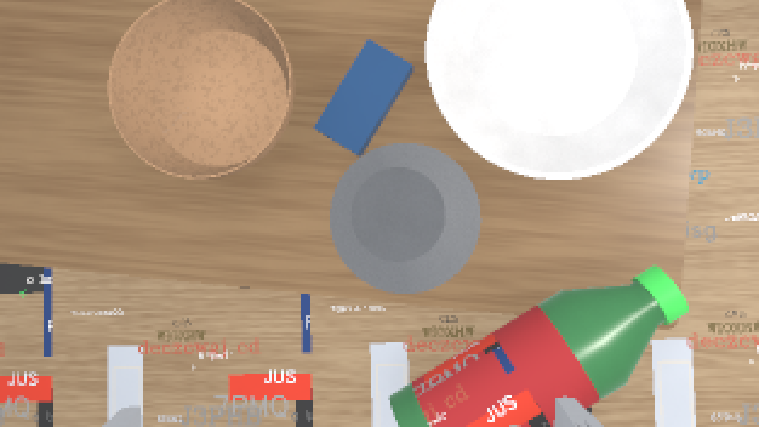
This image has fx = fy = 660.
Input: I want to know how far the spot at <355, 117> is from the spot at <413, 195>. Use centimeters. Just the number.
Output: 19.3
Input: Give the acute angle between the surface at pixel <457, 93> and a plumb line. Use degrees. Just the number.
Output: 60
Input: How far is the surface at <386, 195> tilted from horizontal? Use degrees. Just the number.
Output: 0
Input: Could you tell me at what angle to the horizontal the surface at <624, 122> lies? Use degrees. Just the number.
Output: 29
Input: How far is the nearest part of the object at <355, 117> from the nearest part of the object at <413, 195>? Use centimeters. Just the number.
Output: 2.0
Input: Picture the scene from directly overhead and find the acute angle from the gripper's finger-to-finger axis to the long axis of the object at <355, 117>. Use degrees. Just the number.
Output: 57
